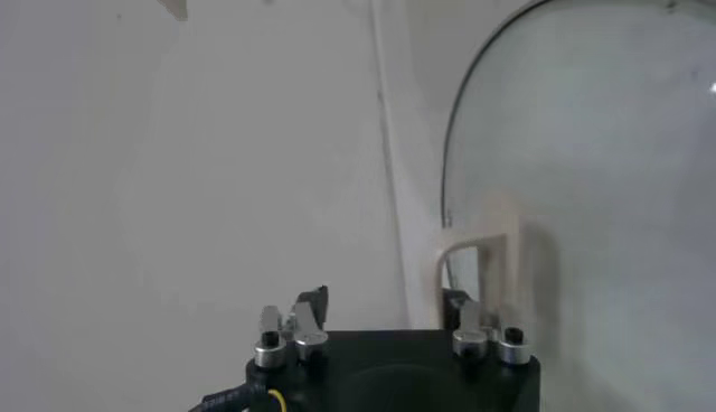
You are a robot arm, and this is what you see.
In camera coordinates, the point at (603, 384) has a depth of 18 centimetres.
The point at (69, 372) has a depth from the camera of 54 centimetres.
The point at (43, 297) is at a depth of 51 centimetres.
Looking through the camera, the point at (670, 279) is about 14 centimetres away.
